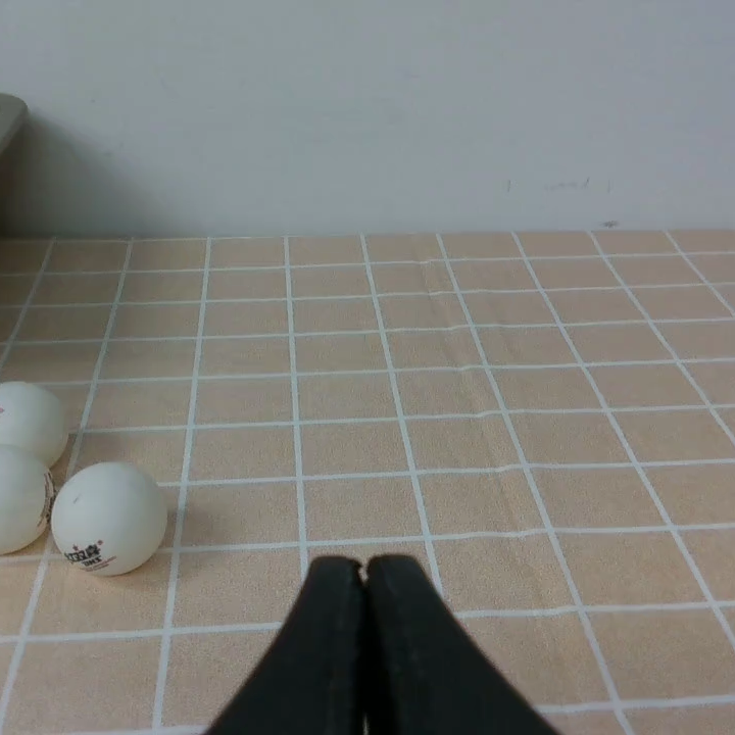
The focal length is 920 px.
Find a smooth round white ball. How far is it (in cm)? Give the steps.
Pixel: (111, 506)
Edge pixels: (52, 519), (166, 519)
Apparent span = 166 - 52 = 114 px
Real span ≈ 3.9 cm
Distance = focal length × real span / apparent span = 920 × 3.9 / 114 = 31.5 cm
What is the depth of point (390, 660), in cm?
9.0
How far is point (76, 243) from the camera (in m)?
0.575
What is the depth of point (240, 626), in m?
0.320
